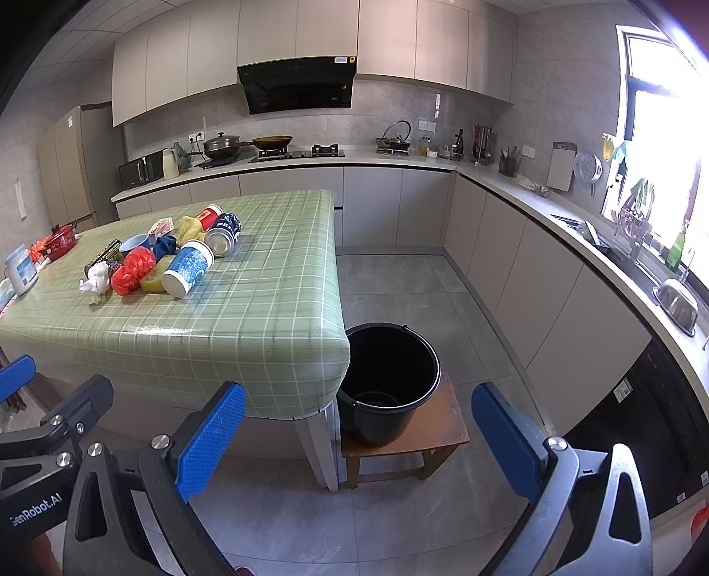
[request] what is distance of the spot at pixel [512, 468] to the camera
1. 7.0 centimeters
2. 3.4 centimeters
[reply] 1
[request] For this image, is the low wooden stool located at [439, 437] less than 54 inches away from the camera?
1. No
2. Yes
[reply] 2
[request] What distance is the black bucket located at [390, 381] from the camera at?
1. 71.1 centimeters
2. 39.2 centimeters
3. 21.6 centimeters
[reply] 1
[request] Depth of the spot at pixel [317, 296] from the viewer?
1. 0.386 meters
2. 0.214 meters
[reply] 1
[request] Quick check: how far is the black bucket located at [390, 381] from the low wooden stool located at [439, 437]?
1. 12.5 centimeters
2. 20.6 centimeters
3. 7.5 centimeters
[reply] 2
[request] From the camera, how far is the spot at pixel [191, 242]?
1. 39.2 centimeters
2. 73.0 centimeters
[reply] 1
